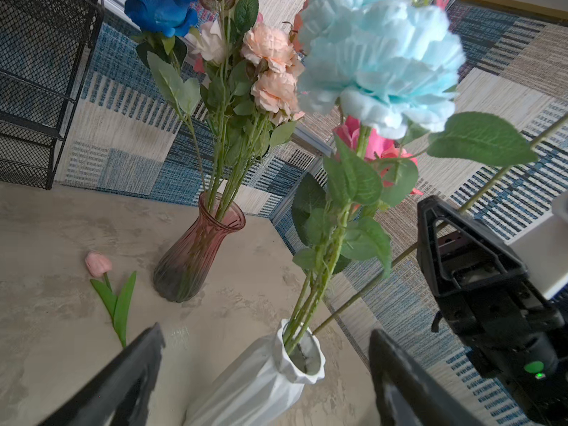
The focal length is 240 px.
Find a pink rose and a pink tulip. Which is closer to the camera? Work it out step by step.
Pink rose: pixel (266, 40), depth ≈ 30.4 cm
Pink tulip: pixel (98, 263), depth ≈ 42.3 cm
Depths: 30.4 < 42.3
Closer to the camera: pink rose
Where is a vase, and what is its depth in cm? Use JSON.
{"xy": [180, 272], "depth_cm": 46.3}
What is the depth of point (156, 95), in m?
0.536
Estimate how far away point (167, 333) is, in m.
0.440
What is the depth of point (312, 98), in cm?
12.5
